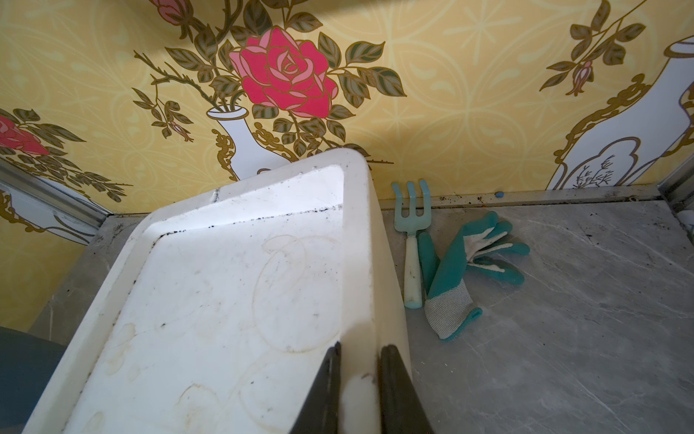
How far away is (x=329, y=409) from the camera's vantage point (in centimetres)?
6.5

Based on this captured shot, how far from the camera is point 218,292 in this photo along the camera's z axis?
0.553ft

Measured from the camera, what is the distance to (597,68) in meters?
0.256

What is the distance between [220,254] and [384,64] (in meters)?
0.255

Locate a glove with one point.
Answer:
(450, 279)

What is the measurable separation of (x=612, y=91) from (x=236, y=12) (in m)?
0.419

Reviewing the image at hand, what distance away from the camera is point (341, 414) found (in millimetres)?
63

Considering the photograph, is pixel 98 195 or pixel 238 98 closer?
pixel 238 98

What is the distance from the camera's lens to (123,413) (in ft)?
0.479

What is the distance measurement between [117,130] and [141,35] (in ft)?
0.661

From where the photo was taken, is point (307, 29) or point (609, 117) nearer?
point (307, 29)

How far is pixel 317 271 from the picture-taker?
0.483 ft

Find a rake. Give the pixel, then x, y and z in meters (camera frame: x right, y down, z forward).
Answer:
(413, 256), at (0.099, 0.054, 0.366)

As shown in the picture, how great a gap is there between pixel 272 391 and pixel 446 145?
0.352 m

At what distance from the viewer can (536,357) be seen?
0.932ft

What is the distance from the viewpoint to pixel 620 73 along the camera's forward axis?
256mm

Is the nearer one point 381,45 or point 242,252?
point 242,252

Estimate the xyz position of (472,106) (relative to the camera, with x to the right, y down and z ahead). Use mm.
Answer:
(162, -133, 315)

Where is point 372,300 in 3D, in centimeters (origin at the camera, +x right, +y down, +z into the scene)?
(1.1, 3.2, 10.4)
